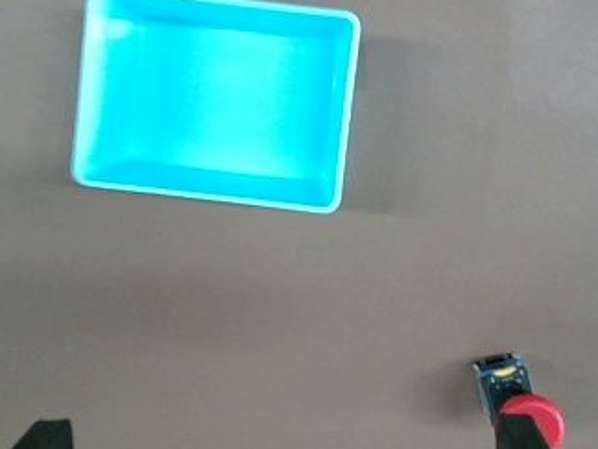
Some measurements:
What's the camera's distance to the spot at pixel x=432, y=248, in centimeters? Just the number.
45.9
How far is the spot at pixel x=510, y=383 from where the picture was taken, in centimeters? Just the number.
43.2
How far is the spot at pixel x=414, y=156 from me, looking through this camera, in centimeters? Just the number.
45.0
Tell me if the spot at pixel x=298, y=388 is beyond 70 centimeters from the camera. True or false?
False.
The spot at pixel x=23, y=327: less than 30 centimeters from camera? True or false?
False.
